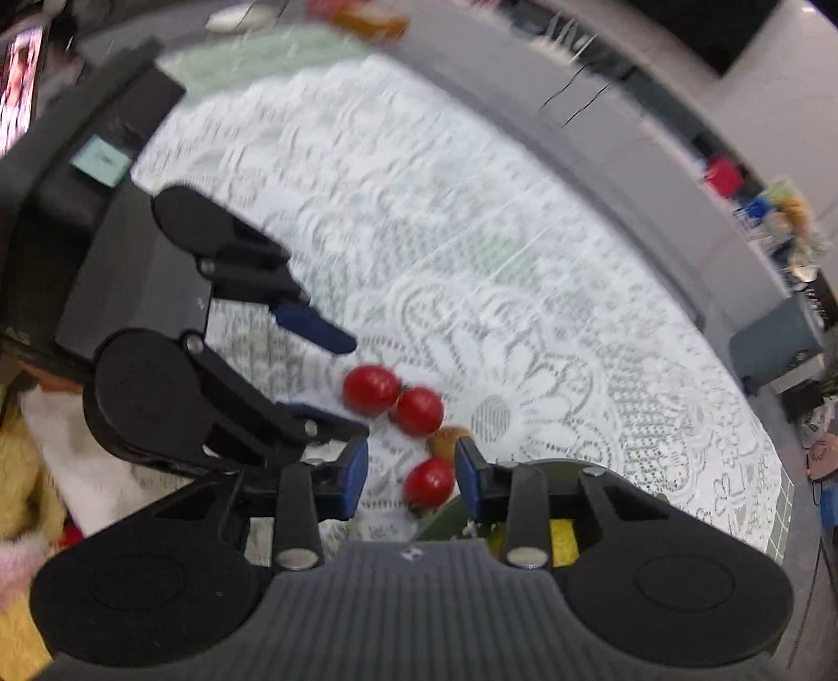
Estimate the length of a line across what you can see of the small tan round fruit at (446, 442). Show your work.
Actual size ≈ 2.3 cm
Opposite edges: (437, 455), (460, 426)
Apparent size = √((460 − 437)² + (455 − 426)²) = 37 px
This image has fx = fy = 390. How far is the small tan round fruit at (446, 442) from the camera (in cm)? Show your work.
Distance from the camera = focal length × actual size / apparent size = 390 × 2.3 / 37 = 24.2 cm
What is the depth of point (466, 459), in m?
0.12
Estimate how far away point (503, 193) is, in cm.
39.7
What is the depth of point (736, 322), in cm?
124.1
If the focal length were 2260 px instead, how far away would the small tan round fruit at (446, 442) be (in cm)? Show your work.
Distance from the camera = focal length × actual size / apparent size = 2260 × 2.3 / 37 = 140.5 cm
